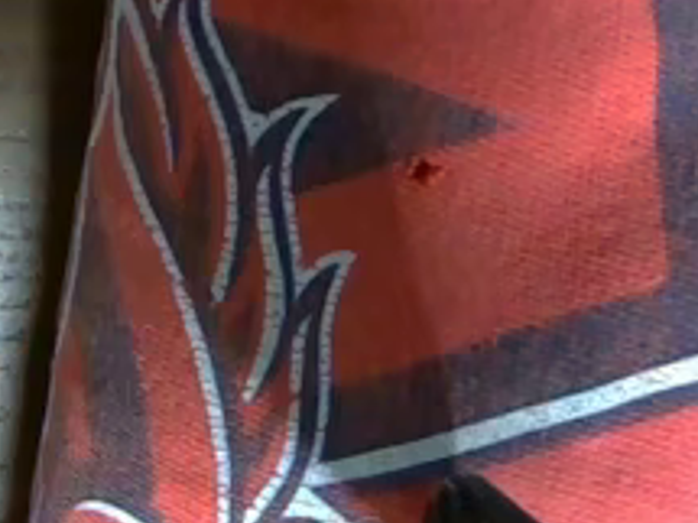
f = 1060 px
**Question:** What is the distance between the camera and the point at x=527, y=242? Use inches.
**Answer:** 4.1 inches

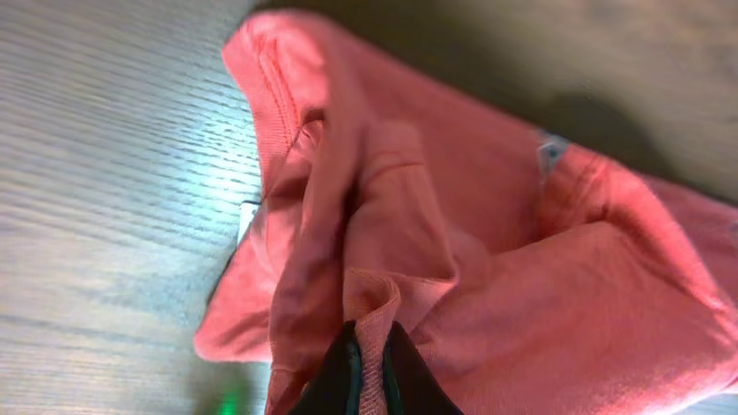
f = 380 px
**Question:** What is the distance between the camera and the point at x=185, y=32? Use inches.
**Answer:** 6.3 inches

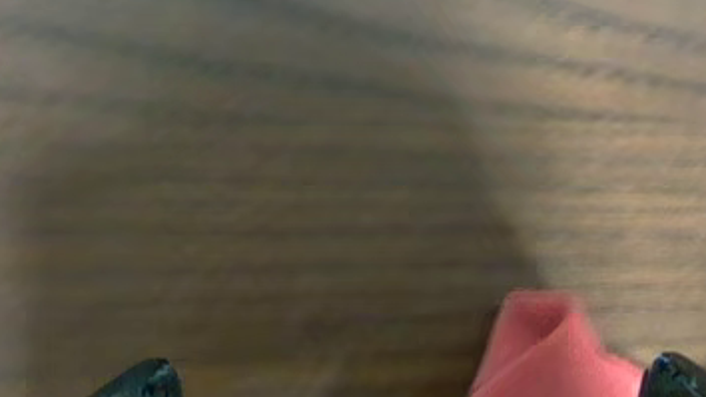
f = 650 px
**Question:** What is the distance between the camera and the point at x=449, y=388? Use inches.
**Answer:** 5.5 inches

